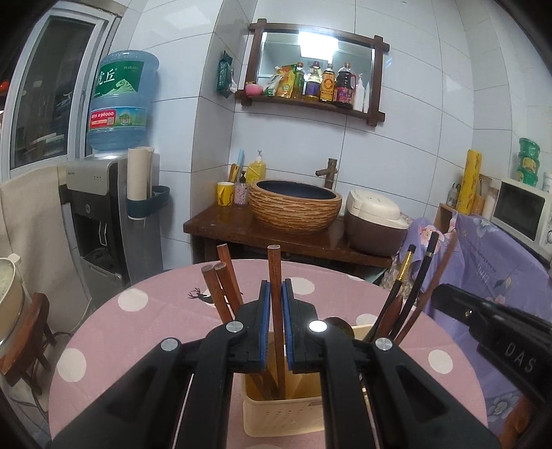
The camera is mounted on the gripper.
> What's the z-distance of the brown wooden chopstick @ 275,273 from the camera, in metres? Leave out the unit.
0.120
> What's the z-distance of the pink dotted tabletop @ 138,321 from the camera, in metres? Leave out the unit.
0.303
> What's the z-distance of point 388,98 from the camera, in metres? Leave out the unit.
0.857
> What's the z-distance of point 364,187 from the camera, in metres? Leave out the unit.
1.065
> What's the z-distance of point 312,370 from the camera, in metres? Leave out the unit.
0.065
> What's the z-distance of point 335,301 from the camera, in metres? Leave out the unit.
0.452
